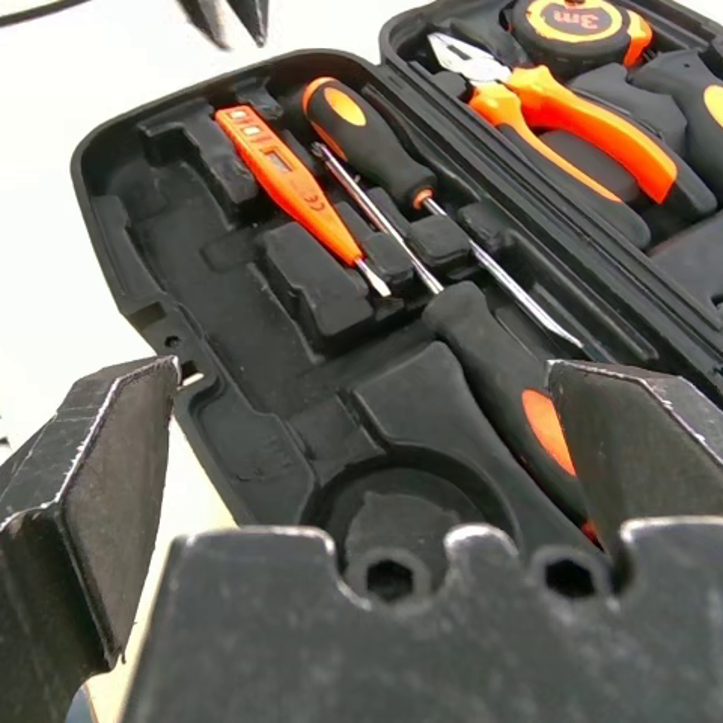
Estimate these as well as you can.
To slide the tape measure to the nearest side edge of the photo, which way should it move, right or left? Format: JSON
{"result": "right"}
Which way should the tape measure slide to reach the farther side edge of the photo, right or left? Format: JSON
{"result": "left"}
